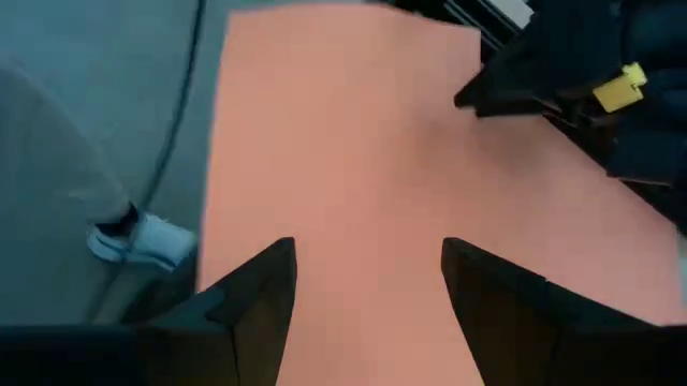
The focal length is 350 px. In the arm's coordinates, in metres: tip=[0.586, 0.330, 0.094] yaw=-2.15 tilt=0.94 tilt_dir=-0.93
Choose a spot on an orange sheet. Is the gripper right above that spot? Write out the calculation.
Orange sheet: pixel (359, 169)
Spot straight below the gripper: (291, 304)
Error right in the image ≈ 0.039 m
Error up in the image ≈ 0.090 m
Image right, in the arm's axes = (cos(yaw), sin(yaw)) = (cos(-2.15), sin(-2.15)) = (-0.547, -0.837)
Image up, in the arm's axes = (-sin(yaw), cos(yaw)) = (0.837, -0.547)
Move = error right × image right + error up × image up = 0.039 × (-0.547, -0.837) + 0.090 × (0.837, -0.547) = (0.054, -0.082) m
Target = tip + move = (0.586, 0.330) + (0.054, -0.082) = (0.640, 0.248) m
Distance to move = √(0.054² + (-0.082)²) = 0.098 m
Lined up (within 0.02 m)? 0.098 ≥ 0.02, so no
